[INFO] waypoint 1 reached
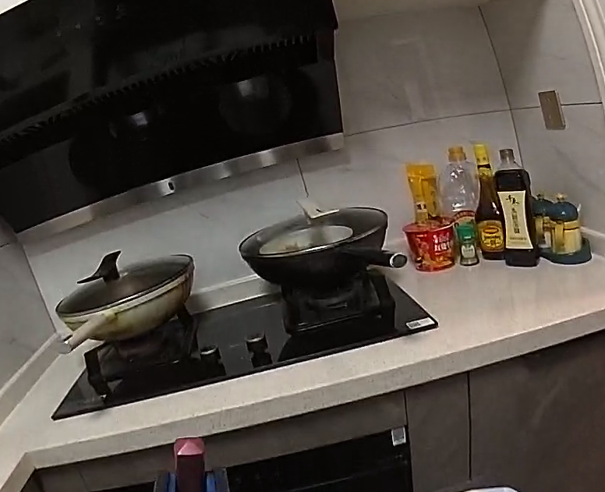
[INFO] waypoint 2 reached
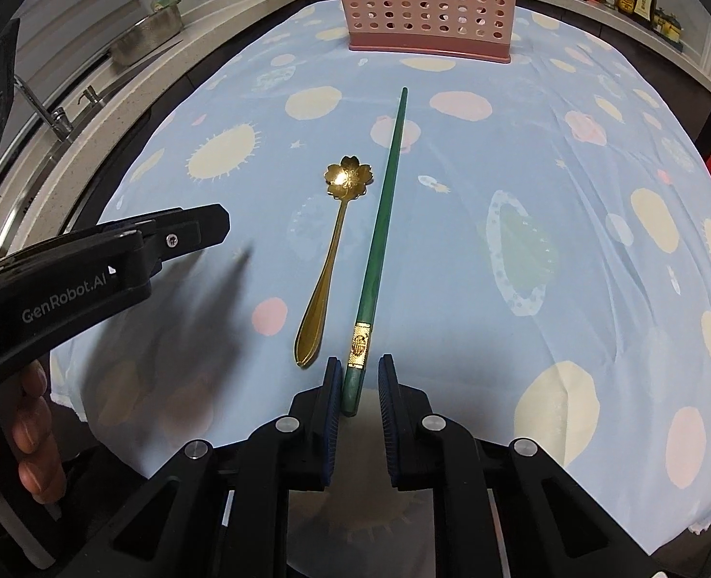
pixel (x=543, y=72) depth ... 203 mm
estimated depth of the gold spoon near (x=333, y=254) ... 151 mm
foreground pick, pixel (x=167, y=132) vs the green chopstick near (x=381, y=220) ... The green chopstick near (x=381, y=220)
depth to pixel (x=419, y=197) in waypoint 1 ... 1271 mm
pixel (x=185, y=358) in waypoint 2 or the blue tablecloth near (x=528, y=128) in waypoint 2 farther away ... The blue tablecloth near (x=528, y=128) in waypoint 2
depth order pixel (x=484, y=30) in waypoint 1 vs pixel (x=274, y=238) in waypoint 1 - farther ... Pixel (x=484, y=30) in waypoint 1
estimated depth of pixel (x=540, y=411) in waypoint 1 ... 805 mm
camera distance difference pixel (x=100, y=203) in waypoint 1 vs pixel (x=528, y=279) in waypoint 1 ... 160 mm
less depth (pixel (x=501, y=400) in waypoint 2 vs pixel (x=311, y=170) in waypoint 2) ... Pixel (x=501, y=400) in waypoint 2
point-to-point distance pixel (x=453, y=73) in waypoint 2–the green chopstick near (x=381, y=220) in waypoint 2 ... 186 mm
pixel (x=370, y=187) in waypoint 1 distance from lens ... 1291 mm
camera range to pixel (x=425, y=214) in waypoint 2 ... 151 mm
